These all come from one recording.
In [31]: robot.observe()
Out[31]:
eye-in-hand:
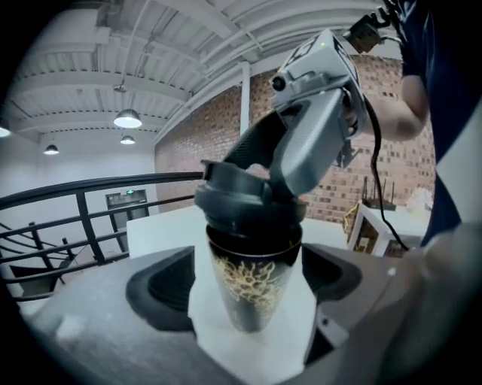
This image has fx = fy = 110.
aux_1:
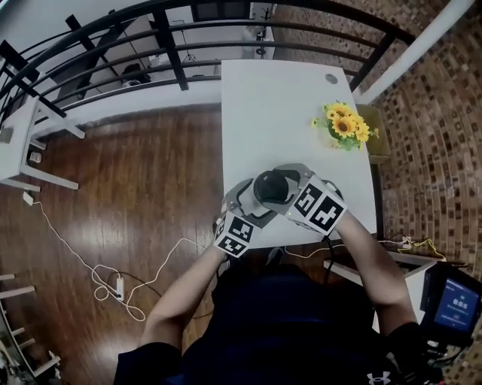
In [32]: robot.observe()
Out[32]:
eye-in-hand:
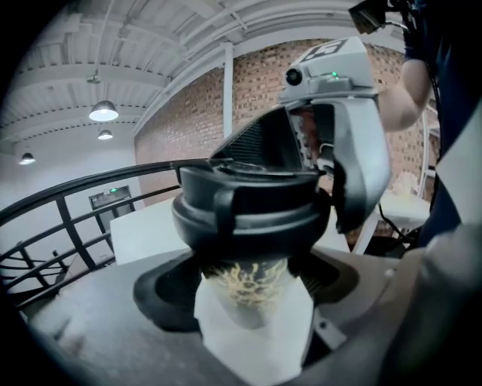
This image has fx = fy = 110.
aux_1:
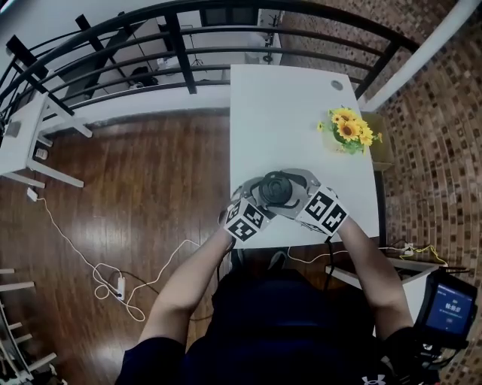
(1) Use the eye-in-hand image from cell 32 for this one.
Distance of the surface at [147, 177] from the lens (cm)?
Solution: 298.2 centimetres.
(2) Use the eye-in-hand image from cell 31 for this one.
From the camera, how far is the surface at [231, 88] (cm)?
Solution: 136.1 centimetres.
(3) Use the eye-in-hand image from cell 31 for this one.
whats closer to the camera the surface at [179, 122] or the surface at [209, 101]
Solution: The surface at [209, 101].
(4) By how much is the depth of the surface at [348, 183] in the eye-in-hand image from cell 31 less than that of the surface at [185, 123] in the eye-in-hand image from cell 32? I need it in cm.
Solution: 81.4 centimetres.
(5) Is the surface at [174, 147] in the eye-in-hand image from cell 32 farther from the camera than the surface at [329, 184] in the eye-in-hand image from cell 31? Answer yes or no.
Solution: Yes.
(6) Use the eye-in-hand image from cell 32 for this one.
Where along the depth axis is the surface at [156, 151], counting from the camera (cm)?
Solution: 231.1 centimetres.
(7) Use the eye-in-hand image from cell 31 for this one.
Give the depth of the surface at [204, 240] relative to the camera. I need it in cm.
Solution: 32.5 centimetres.
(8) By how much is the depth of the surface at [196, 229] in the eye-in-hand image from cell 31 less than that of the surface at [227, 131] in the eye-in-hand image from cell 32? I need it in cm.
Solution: 70.0 centimetres.
